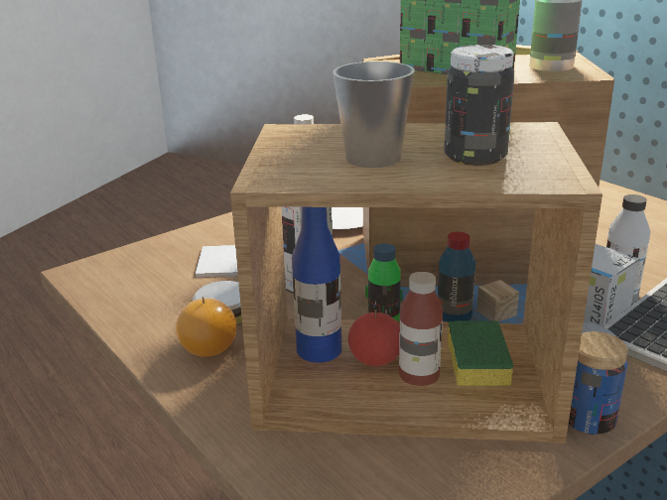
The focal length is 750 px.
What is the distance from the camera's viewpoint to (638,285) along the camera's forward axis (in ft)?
3.602

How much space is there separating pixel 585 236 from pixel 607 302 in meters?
0.327

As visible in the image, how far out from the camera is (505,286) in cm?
108.1

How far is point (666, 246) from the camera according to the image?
1266mm

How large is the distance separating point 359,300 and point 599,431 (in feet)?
1.313

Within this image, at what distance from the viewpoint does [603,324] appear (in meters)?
1.040

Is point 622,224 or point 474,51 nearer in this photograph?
point 474,51

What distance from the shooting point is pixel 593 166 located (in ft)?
3.542

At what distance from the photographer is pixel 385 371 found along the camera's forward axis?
0.947 m

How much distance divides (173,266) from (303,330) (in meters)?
0.376

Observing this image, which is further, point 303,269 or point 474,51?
point 303,269

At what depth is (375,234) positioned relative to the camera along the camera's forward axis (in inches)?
44.18

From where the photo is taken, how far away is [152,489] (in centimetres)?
198.8

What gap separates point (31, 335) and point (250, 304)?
2.134 m

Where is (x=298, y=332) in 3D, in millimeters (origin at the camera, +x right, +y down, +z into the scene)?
(-45, 106, 963)

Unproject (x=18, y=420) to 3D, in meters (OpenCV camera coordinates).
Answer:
(-0.957, 0.517, 2.249)
